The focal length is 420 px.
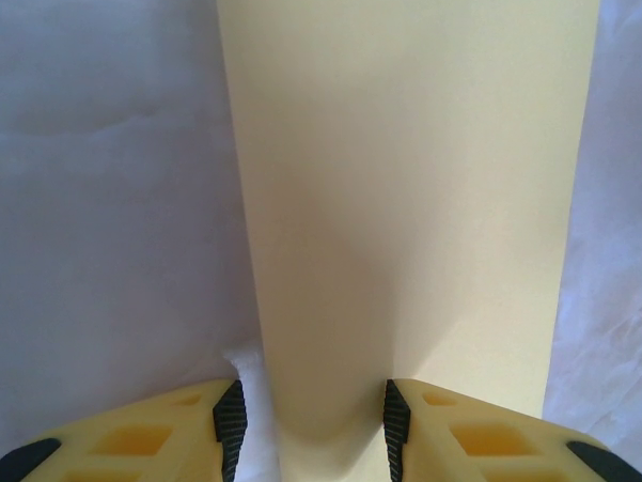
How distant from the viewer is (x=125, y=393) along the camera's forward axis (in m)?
0.081

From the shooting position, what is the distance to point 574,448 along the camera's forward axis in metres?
0.062

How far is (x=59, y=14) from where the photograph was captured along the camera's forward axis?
0.059 meters

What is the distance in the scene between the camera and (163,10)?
0.064m

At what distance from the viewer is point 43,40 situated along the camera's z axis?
59 mm

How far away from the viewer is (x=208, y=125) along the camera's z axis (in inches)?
2.84

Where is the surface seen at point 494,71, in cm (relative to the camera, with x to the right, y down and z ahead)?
(3.8, -3.7, 9.2)

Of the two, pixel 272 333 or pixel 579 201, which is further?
pixel 579 201

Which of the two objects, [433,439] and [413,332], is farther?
[413,332]

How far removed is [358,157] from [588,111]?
0.214 ft

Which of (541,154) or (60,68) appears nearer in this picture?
(60,68)

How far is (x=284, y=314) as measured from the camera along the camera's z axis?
0.090m

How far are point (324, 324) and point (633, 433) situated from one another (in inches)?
6.29

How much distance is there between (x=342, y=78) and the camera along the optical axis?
7.9cm

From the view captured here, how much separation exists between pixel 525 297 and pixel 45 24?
0.406 ft

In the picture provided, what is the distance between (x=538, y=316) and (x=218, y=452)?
0.318 ft

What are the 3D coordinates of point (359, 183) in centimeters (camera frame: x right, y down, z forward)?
(0.8, -1.2, 8.7)

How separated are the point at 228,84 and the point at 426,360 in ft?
0.273

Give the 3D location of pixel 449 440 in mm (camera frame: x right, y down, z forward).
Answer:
(20, 31, 64)

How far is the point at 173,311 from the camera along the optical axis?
0.080 metres

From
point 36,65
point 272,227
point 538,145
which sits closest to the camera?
point 36,65

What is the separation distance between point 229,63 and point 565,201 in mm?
94

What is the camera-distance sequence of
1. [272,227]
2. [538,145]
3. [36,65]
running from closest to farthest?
[36,65] < [272,227] < [538,145]
